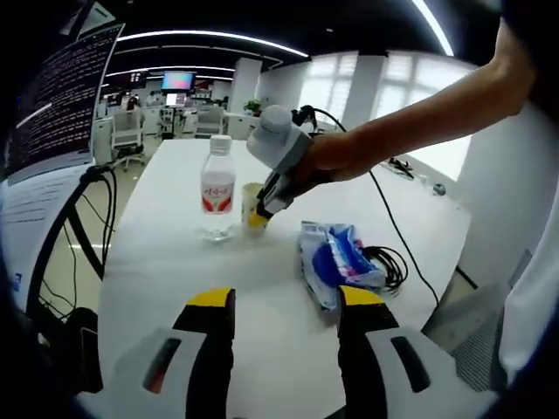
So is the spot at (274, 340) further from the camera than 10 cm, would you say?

Yes

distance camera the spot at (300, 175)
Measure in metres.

Around 0.242 m.

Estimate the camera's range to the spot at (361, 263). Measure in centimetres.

28.0 cm, roughly.

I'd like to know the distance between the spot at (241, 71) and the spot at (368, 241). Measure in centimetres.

Approximately 638.7 cm.

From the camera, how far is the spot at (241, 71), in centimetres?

That's 464.2 cm.

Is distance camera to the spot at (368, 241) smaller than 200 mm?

No

